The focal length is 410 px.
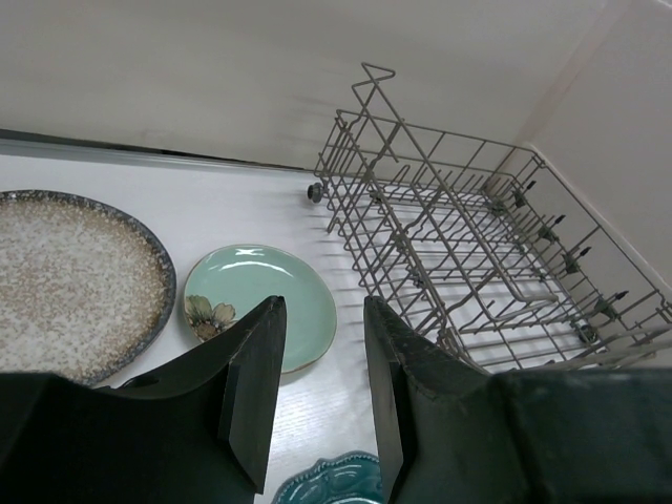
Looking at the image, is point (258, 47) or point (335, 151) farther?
point (335, 151)

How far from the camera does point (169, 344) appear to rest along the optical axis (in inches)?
18.06

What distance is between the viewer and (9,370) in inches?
14.83

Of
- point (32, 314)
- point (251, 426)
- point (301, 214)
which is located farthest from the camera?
point (301, 214)

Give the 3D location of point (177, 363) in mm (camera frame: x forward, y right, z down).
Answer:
(85, -34, 22)

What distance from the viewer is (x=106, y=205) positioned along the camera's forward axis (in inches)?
20.84

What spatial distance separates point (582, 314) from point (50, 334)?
2.795ft

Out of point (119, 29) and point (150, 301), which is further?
point (119, 29)

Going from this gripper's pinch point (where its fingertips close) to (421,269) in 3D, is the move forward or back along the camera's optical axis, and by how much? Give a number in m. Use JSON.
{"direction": "forward", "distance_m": 0.335}

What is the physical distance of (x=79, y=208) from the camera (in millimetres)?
517

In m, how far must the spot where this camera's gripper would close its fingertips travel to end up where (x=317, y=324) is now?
0.403

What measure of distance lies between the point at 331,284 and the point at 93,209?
0.332 meters

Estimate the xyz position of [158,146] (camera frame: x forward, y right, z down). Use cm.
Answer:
(66.5, -29.5, -18.1)

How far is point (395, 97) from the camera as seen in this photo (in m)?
0.757

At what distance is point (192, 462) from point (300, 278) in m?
0.523

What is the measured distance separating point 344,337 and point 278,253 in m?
0.151

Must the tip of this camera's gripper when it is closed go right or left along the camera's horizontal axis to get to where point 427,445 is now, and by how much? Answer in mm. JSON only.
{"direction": "right", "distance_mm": 18}

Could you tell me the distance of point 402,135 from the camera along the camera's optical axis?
83.0cm

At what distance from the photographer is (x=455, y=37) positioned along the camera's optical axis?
70.3 centimetres

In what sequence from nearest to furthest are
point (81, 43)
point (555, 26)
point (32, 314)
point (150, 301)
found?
point (32, 314)
point (150, 301)
point (81, 43)
point (555, 26)

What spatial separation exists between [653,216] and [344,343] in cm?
64.1

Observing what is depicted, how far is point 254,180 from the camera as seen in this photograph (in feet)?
2.303

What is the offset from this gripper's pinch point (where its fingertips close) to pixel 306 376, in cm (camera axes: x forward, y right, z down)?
(35.1, -3.4, 12.8)

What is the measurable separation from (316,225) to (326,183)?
0.262 ft

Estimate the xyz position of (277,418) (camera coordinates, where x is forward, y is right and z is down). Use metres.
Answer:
(0.452, -0.068, 0.177)

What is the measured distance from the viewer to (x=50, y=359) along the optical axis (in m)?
0.395

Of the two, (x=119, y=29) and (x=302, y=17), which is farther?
(x=302, y=17)
